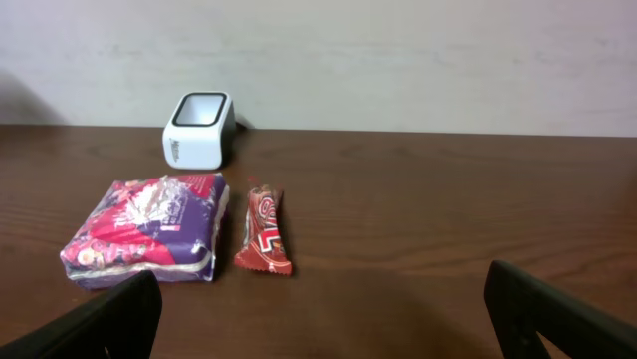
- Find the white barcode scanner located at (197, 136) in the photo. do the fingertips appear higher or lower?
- Lower.
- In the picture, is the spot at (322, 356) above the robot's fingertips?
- No.
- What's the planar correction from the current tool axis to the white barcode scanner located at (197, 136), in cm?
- Left by 17 centimetres, down by 6 centimetres.
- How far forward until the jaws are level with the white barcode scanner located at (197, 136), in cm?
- ~37 centimetres.
